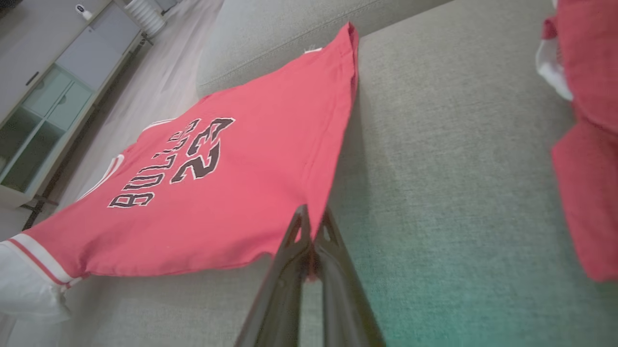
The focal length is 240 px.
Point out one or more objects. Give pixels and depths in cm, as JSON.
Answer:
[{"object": "garment", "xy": [231, 182], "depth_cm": 19.1}]

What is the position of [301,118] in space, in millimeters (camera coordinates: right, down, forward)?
(-6, -62, 199)

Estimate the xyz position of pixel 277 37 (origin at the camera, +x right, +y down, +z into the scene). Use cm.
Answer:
(-5.7, -28.1, 42.6)

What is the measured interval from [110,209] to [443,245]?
302 mm

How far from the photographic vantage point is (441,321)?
0.111 metres

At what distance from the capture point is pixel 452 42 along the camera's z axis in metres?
0.191

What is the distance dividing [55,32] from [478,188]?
10.668 ft

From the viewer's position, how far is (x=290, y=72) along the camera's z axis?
261mm

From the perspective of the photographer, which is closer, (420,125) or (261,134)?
(420,125)

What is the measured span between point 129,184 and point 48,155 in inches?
83.73

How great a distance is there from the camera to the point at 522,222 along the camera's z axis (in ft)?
0.369

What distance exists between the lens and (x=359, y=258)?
5.49 inches

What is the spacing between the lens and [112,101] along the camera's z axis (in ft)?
7.037

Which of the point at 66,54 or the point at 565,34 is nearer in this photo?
the point at 565,34

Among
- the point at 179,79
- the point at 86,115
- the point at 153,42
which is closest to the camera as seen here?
the point at 179,79

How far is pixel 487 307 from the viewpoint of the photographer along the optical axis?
105mm

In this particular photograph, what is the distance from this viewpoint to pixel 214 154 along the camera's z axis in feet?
0.752

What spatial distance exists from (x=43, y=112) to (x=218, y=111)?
7.272 ft
